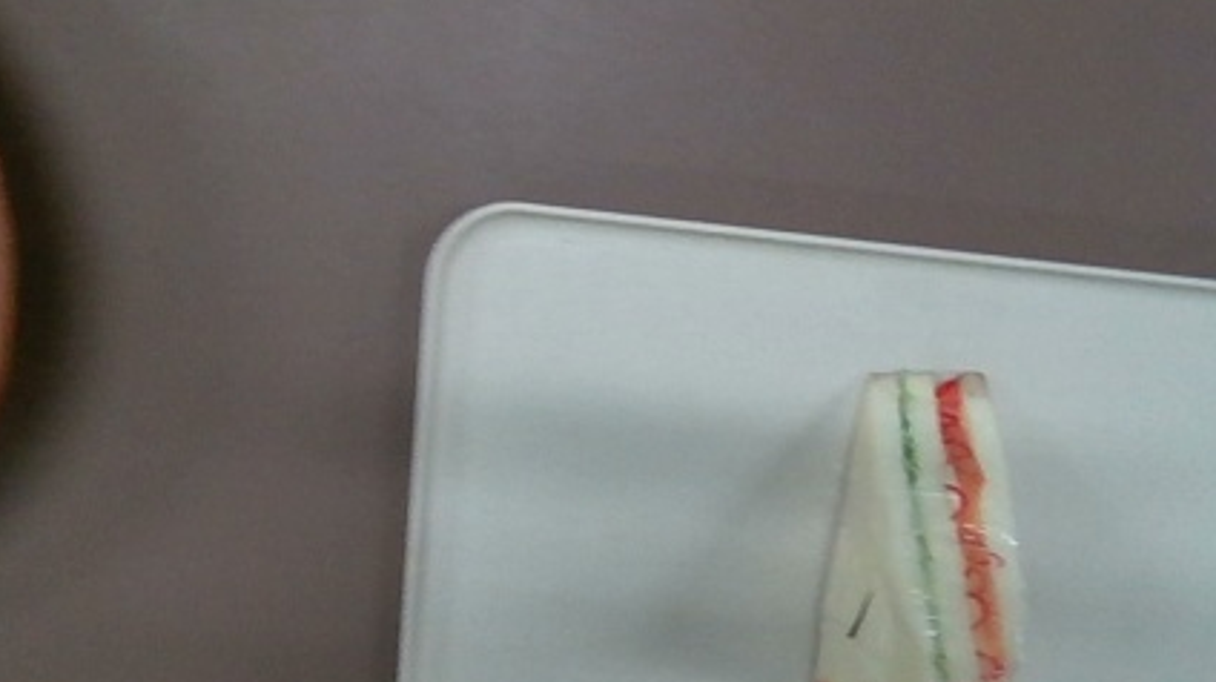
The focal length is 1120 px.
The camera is 45.1 cm above the table.
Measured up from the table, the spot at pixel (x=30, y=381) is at 0.0 cm.
